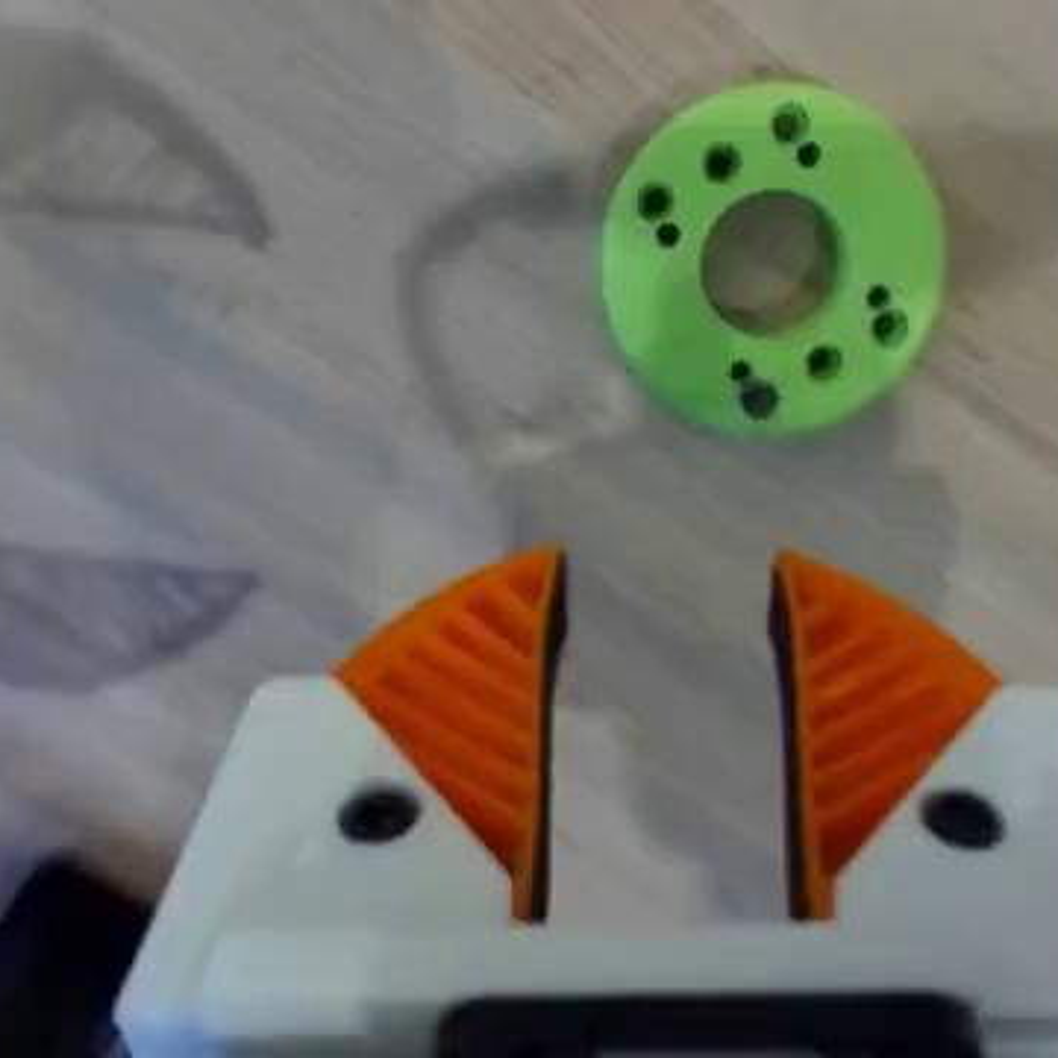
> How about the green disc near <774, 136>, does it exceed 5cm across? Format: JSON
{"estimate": true}
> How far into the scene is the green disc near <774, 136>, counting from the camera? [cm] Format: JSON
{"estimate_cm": 26.8}
